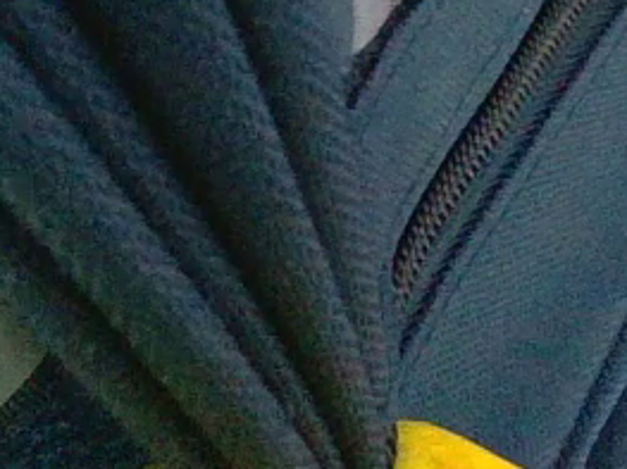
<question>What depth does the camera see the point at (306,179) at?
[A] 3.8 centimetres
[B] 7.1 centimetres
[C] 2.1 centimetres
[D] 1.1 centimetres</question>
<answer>[B] 7.1 centimetres</answer>
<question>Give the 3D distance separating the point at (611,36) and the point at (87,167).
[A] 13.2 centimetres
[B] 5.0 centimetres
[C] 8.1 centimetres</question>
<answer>[A] 13.2 centimetres</answer>
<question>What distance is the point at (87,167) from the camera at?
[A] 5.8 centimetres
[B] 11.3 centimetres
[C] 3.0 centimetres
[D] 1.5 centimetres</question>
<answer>[A] 5.8 centimetres</answer>
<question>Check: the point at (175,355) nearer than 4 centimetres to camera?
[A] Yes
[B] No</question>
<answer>[B] No</answer>
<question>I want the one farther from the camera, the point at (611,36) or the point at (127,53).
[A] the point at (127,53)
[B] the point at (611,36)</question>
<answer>[B] the point at (611,36)</answer>
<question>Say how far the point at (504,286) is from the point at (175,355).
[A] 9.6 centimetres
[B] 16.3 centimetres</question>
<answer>[A] 9.6 centimetres</answer>
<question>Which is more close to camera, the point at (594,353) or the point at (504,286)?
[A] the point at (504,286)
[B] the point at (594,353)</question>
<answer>[A] the point at (504,286)</answer>
